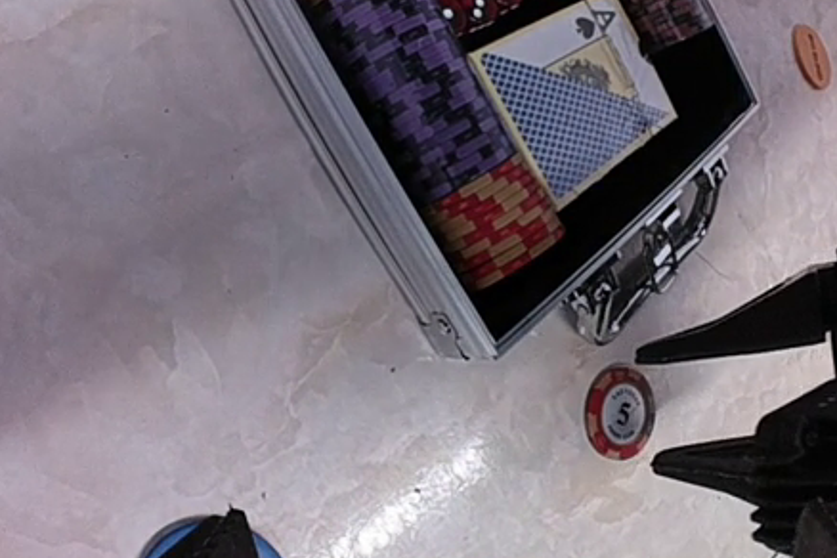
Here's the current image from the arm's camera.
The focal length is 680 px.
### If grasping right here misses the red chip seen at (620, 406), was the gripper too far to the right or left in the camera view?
left

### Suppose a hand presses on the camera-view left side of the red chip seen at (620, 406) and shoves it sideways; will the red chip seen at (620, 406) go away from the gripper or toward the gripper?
away from the gripper

